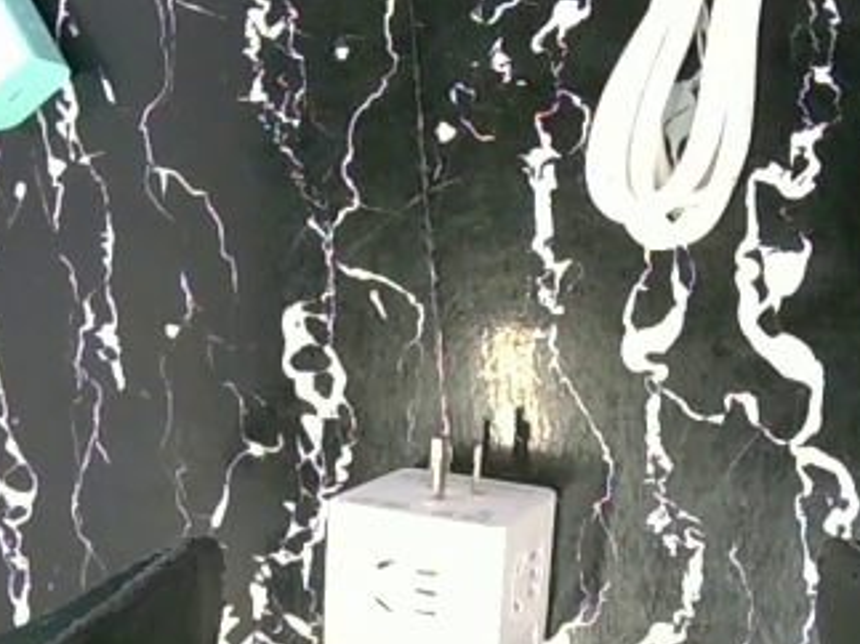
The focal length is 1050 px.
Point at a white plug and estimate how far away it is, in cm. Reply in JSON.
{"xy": [437, 554], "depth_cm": 31.7}
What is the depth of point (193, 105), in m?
0.389
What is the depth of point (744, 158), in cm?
30.9
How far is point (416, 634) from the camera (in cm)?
32.3
